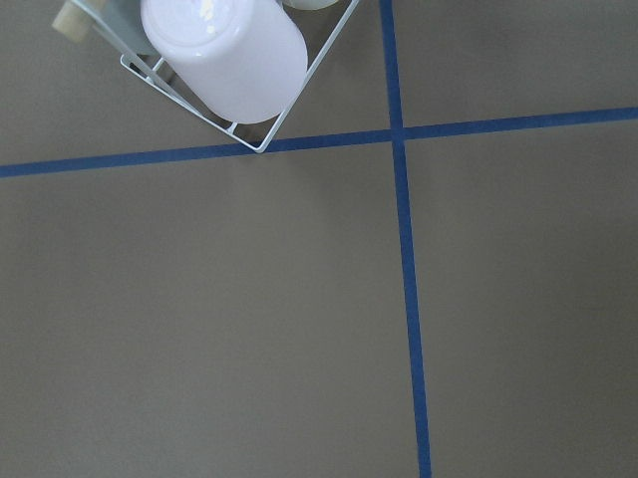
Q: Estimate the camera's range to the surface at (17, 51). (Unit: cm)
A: About 38.7 cm.
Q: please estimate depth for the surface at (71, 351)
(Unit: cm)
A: About 38.9 cm.
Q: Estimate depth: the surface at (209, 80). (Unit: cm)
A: About 23.7 cm.
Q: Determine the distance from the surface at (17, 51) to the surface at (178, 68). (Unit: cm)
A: About 25.4 cm.
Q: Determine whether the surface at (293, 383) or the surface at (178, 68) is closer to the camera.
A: The surface at (178, 68).
